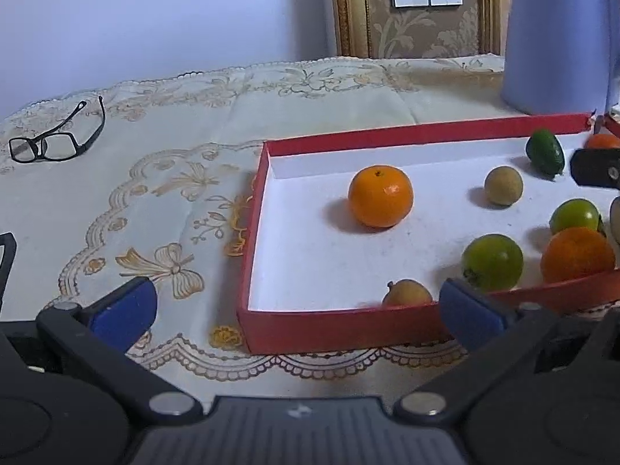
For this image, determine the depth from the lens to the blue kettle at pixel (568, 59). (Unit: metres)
0.383 metres
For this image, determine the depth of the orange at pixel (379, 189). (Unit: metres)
0.274 metres
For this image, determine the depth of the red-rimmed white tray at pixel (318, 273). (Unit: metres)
0.258 metres
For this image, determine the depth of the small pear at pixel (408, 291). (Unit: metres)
0.201 metres
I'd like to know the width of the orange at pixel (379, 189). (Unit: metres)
0.044 metres
